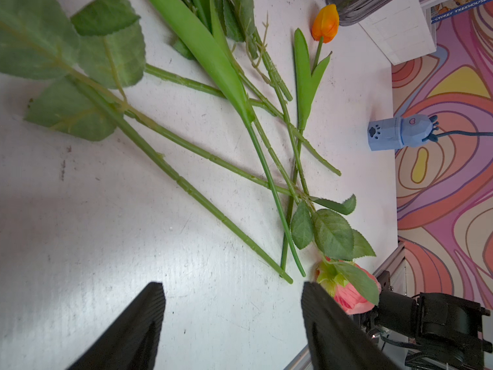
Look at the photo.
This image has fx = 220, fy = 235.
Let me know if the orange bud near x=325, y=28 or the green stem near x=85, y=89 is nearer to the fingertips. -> The closer one is the green stem.
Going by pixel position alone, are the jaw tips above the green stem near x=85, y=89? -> No.
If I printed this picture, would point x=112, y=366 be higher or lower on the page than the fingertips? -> Point x=112, y=366 is lower in the picture.
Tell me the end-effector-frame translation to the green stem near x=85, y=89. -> It's 7.3 cm left, 7.3 cm up and 5.3 cm forward in the gripper's frame.
